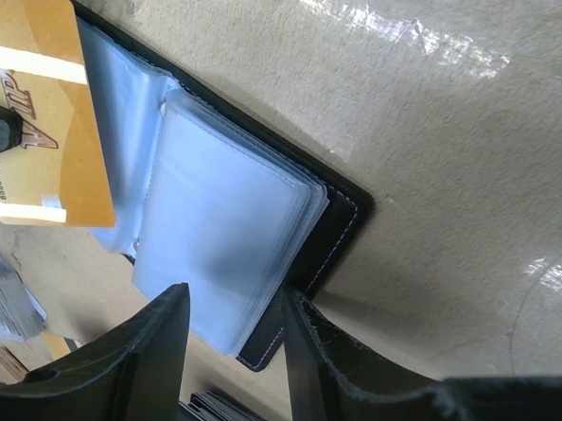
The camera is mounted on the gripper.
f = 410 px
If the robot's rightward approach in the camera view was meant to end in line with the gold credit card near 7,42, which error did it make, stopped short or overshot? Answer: overshot
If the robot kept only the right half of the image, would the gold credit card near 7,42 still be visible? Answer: no
